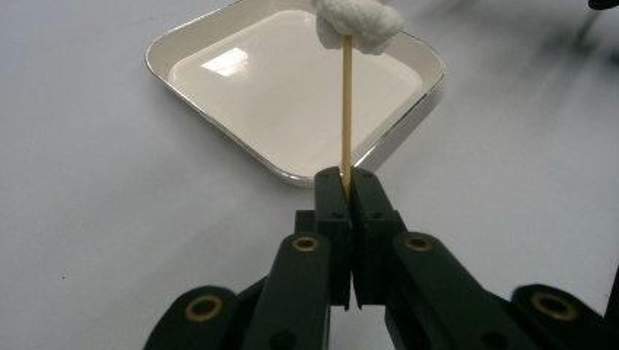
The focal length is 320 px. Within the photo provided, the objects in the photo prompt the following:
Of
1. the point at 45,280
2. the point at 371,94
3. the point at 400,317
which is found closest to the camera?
the point at 400,317

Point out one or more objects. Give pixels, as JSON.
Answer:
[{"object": "wooden skewer", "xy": [348, 110]}]

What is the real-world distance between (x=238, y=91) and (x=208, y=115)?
43mm

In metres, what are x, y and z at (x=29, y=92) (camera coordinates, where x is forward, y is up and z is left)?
(0.185, 0.048, 0.164)

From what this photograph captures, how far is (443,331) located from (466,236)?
0.401ft

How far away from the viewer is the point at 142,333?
12.0 cm

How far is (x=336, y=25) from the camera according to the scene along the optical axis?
0.326 ft

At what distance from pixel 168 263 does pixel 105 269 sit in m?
0.025

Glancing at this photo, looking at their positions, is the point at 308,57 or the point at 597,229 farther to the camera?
the point at 308,57

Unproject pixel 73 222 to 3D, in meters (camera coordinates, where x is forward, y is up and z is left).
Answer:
(0.142, -0.022, 0.106)

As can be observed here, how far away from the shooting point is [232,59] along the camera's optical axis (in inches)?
8.50

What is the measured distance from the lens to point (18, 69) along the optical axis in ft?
0.640

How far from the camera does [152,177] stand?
160mm

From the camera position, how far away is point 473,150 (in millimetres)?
190

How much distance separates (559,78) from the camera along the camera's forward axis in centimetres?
24.2

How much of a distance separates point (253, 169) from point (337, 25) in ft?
0.297

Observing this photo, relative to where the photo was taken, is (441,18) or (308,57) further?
(441,18)

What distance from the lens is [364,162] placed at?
0.176 metres
